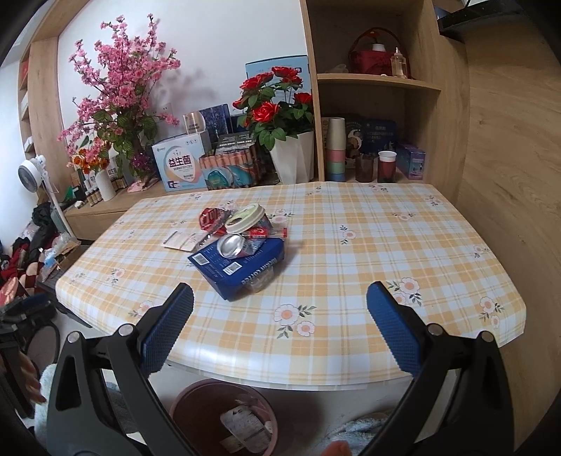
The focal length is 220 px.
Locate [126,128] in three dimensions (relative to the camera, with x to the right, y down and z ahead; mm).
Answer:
(-838, -519, 862)

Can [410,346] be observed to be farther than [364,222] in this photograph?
No

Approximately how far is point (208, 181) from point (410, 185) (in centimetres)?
74.6

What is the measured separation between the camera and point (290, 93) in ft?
2.309

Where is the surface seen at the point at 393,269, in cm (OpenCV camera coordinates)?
(20.8, 8.2, 35.7)

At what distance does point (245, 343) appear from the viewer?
27.6cm

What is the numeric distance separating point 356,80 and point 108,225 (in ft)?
4.693

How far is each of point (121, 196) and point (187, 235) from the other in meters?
0.956

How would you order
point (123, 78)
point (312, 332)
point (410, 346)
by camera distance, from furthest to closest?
point (123, 78) → point (312, 332) → point (410, 346)

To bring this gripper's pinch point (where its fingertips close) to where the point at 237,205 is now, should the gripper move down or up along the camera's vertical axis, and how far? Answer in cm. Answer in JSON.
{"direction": "up", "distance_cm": 9.4}

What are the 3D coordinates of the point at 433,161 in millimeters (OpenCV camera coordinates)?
(552, -229, 614)

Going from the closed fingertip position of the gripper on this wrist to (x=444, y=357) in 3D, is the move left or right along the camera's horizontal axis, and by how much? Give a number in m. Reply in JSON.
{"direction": "right", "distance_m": 0.055}

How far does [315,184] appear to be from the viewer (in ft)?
2.285

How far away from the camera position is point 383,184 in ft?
2.173

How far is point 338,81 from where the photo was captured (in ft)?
1.864

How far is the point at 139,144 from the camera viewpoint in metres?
1.006

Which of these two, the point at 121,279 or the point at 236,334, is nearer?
the point at 236,334

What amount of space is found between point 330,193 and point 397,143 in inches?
18.96

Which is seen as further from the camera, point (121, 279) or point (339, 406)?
point (339, 406)

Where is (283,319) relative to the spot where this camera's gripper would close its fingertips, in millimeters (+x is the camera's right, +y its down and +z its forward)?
(3, 107, 178)

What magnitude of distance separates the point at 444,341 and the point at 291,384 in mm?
248

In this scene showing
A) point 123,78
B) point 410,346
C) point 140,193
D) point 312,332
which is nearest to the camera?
point 410,346

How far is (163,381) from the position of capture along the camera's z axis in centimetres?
59.3

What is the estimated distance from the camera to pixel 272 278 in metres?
0.382

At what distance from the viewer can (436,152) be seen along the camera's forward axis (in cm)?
58.9

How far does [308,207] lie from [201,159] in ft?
1.488

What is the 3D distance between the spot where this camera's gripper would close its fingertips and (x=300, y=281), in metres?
0.249
